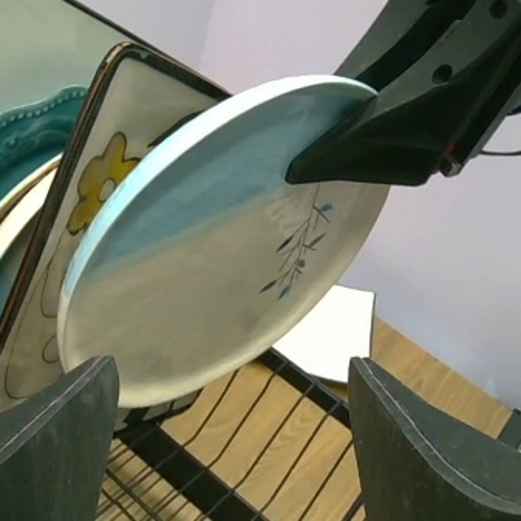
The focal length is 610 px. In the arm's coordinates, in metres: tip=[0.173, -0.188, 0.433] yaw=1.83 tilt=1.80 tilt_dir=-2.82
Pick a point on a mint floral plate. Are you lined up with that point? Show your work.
Mint floral plate: at (206, 255)
Where the gripper would land, going straight down: below the picture
Gap right in the picture ≈ -0.001 m
Gap up in the picture ≈ 0.141 m
Picture right, in the arm's axes = (cos(yaw), sin(yaw)) = (cos(1.83), sin(1.83)) = (-0.256, 0.967)
Picture up, in the arm's axes = (-sin(yaw), cos(yaw)) = (-0.967, -0.256)
Move = gap right × picture right + gap up × picture up = -0.001 × (-0.256, 0.967) + 0.141 × (-0.967, -0.256) = (-0.136, -0.037) m
Goal = tip + move = (0.173, -0.188) + (-0.136, -0.037) = (0.037, -0.225) m
Distance to move = √((-0.136)² + (-0.037)²) = 0.141 m
Lined up (within 0.02 m)? 0.141 ≥ 0.02, so no
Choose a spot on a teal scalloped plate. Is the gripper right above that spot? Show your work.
Teal scalloped plate: at (27, 135)
Where the gripper would land, going straight down: below the picture
Gap right in the picture ≈ -0.100 m
Gap up in the picture ≈ 0.178 m
Picture right, in the arm's axes = (cos(yaw), sin(yaw)) = (cos(1.83), sin(1.83)) = (-0.256, 0.967)
Picture up, in the arm's axes = (-sin(yaw), cos(yaw)) = (-0.967, -0.256)
Move = gap right × picture right + gap up × picture up = -0.100 × (-0.256, 0.967) + 0.178 × (-0.967, -0.256) = (-0.147, -0.142) m
Goal = tip + move = (0.173, -0.188) + (-0.147, -0.142) = (0.026, -0.330) m
Distance to move = √((-0.147)² + (-0.142)²) = 0.204 m
Lined up (within 0.02 m)? 0.204 ≥ 0.02, so no
